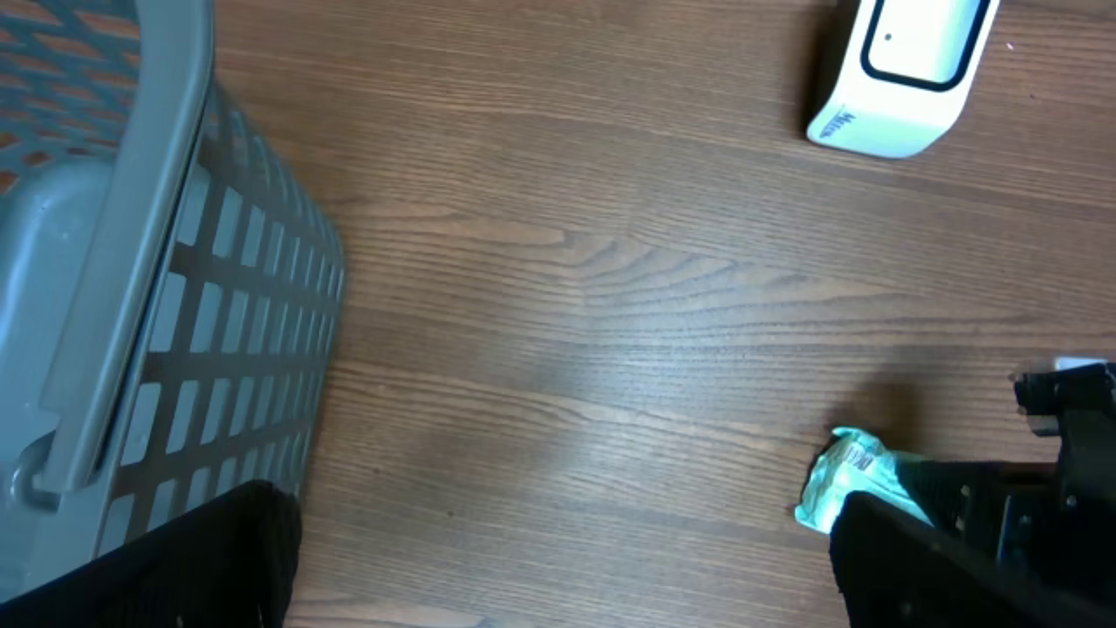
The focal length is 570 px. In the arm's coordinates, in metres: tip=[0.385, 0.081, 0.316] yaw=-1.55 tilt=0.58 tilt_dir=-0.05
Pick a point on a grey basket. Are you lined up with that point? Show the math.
Grey basket: pixel (199, 238)
Where the gripper would land: (538, 414)
Gap right in the picture ≈ -0.117 m
Gap up in the picture ≈ 0.069 m
Picture right, in the arm's axes = (cos(yaw), sin(yaw)) = (cos(-1.55), sin(-1.55)) = (0.021, -1.000)
Picture up, in the arm's axes = (-sin(yaw), cos(yaw)) = (1.000, 0.021)
Move = gap right * picture right + gap up * picture up = -0.117 * (0.021, -1.000) + 0.069 * (1.000, 0.021) = (0.067, 0.118) m
New position = tip + move = (0.385, 0.081) + (0.067, 0.118) = (0.452, 0.199) m
Distance to move = sqrt(0.067^2 + 0.118^2) = 0.136 m
Lined up (within 0.02 m)? 0.136 >= 0.02, so no
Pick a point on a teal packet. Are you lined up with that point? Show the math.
Teal packet: pixel (858, 464)
Where the gripper would land: (538, 414)
Gap right in the picture ≈ 0.224 m
Gap up in the picture ≈ -0.033 m
Picture right, in the arm's axes = (cos(yaw), sin(yaw)) = (cos(-1.55), sin(-1.55)) = (0.021, -1.000)
Picture up, in the arm's axes = (-sin(yaw), cos(yaw)) = (1.000, 0.021)
Move = gap right * picture right + gap up * picture up = 0.224 * (0.021, -1.000) + (-0.033) * (1.000, 0.021) = (-0.028, -0.225) m
New position = tip + move = (0.385, 0.081) + (-0.028, -0.225) = (0.357, -0.144) m
Distance to move = sqrt((-0.028)^2 + (-0.225)^2) = 0.227 m
Lined up (within 0.02 m)? 0.227 >= 0.02, so no
